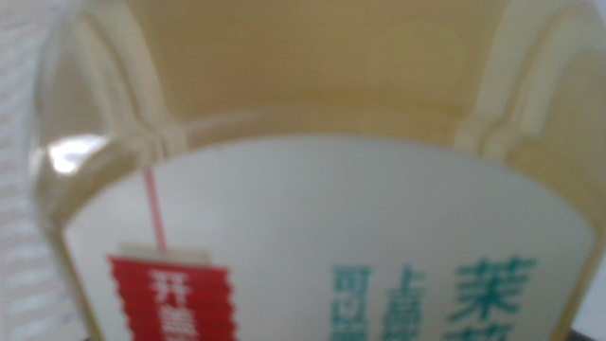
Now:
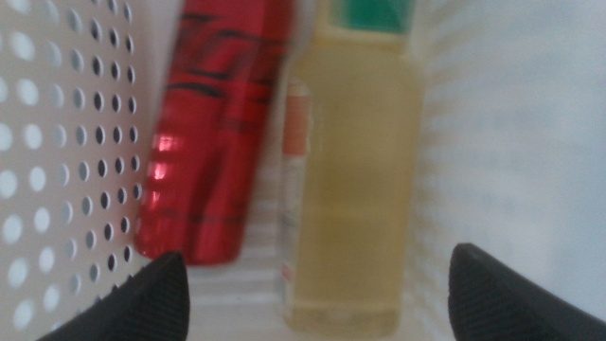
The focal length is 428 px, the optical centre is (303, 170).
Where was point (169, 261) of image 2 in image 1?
on the gripper
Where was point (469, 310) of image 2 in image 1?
on the gripper
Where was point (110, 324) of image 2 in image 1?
on the gripper
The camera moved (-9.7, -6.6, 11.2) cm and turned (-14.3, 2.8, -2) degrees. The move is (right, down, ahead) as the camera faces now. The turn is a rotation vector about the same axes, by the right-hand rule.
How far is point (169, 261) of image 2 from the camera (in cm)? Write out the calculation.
Same point in image 1: it moves with the camera, so can't triangulate
Depth ~ 10.8 cm
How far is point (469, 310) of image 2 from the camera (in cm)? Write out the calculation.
Same point in image 1: it moves with the camera, so can't triangulate
Depth ~ 10.6 cm
